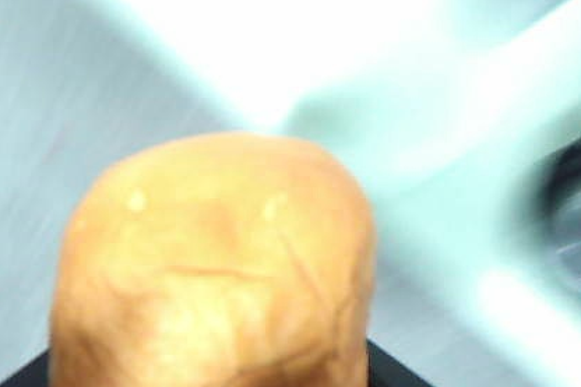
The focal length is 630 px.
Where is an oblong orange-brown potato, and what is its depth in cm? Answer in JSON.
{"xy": [218, 260], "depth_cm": 7.6}
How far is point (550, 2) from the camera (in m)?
0.182
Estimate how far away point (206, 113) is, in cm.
25.8
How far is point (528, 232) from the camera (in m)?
0.195
